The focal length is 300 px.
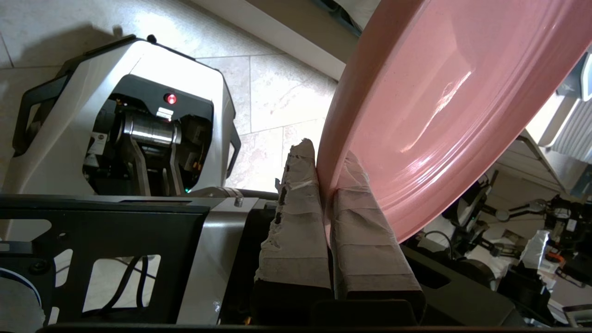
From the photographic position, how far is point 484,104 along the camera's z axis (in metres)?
0.196

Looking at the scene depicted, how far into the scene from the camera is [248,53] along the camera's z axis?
117.0cm

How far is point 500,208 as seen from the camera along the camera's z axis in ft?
9.451

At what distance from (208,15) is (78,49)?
0.418 meters

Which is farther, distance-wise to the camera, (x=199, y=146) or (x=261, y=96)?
(x=261, y=96)

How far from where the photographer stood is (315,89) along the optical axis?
4.738 feet

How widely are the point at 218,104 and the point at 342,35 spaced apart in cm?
43.3

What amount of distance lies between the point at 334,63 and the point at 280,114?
42.4 centimetres

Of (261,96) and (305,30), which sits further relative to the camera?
(261,96)

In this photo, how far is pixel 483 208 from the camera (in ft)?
9.626

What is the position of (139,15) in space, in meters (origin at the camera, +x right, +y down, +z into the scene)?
(-0.494, -0.485, 0.915)

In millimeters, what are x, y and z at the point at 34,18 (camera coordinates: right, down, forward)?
(-711, -410, 789)

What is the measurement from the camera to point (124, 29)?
2.977 ft

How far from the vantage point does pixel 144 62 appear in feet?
2.538

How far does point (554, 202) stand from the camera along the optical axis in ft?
8.242

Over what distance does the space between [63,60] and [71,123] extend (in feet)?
0.849

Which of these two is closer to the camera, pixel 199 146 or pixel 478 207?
pixel 199 146

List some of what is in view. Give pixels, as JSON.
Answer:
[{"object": "pink plate", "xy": [440, 106]}]
